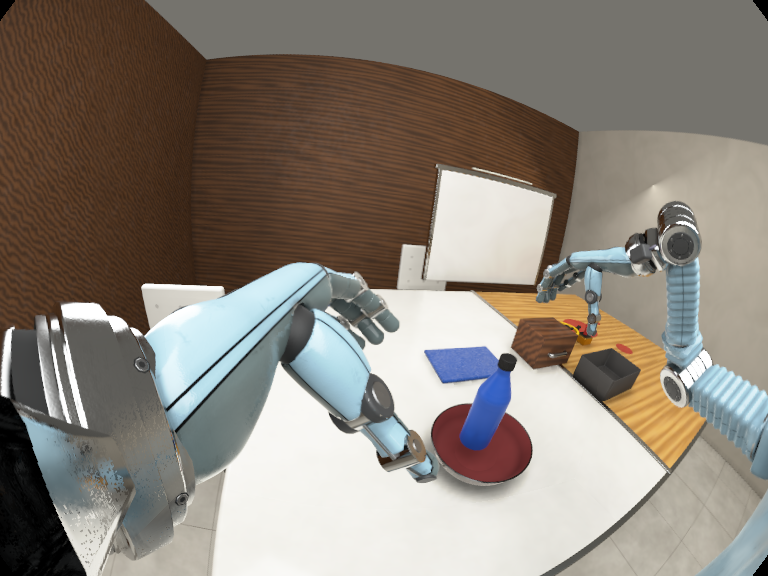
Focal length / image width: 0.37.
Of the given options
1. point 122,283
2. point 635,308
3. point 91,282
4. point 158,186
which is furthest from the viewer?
point 635,308

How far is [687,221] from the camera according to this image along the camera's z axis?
190 millimetres

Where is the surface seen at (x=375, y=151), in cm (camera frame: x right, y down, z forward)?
(-7.6, -122.4, 232.7)

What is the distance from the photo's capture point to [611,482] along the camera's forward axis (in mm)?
412

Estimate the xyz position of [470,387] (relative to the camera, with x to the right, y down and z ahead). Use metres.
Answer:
(0.263, 0.302, 0.793)

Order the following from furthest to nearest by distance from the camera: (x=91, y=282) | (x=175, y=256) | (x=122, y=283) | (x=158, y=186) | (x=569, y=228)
1. (x=569, y=228)
2. (x=175, y=256)
3. (x=158, y=186)
4. (x=122, y=283)
5. (x=91, y=282)

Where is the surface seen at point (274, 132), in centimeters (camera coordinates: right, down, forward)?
(-95.6, -135.7, 207.6)

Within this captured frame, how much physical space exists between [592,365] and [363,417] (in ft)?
3.349

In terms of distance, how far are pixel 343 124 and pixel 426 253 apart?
1464 mm

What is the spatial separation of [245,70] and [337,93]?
0.905m

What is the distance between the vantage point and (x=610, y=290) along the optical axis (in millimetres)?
2389

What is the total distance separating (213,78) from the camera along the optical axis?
67.90 inches

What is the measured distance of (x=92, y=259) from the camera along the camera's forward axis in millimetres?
901

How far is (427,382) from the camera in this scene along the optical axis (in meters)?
0.804

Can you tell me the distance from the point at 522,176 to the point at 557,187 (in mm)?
591

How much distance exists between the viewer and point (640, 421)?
58.9 centimetres

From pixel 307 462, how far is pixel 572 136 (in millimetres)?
3981

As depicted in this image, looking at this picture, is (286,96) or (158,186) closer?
(158,186)

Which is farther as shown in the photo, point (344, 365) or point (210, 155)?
point (210, 155)

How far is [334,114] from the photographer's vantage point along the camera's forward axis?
2127 mm

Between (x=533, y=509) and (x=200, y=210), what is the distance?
9.585 feet

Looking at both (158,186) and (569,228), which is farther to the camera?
(569,228)

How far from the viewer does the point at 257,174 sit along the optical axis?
2.181m
